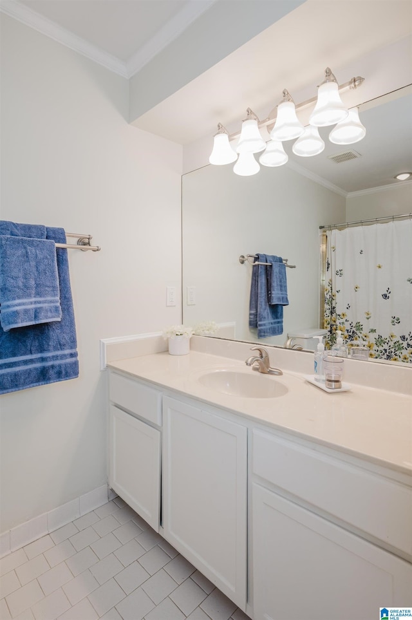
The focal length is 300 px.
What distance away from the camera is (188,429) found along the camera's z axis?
1.19 metres

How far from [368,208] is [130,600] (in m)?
1.82

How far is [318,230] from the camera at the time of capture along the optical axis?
4.52 feet

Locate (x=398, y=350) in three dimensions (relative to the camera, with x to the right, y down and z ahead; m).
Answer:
(0.75, 0.16, 1.17)

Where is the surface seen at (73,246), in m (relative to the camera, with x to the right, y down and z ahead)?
(-0.64, -0.30, 1.44)

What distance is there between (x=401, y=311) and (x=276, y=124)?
3.18 ft

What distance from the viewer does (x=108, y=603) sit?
1146mm

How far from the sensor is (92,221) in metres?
1.61

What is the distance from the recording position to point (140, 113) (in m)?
1.66

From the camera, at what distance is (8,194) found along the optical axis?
134 centimetres

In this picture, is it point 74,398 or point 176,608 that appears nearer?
point 176,608

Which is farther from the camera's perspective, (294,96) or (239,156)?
(239,156)

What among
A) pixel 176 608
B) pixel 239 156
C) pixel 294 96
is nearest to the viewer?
pixel 176 608

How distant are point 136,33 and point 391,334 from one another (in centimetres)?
183

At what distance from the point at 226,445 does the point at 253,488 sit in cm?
16

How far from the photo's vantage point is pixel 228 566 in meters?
1.03

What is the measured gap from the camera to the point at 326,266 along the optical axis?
1363 millimetres

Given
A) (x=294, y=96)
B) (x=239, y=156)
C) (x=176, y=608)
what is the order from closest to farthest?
(x=176, y=608) → (x=294, y=96) → (x=239, y=156)

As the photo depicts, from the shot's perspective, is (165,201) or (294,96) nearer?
(294,96)

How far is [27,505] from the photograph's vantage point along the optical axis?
56.2 inches

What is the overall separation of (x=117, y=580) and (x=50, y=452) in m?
0.64

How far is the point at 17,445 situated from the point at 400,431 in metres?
1.56

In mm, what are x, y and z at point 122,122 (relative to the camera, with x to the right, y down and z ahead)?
(-480, -1079, 1719)
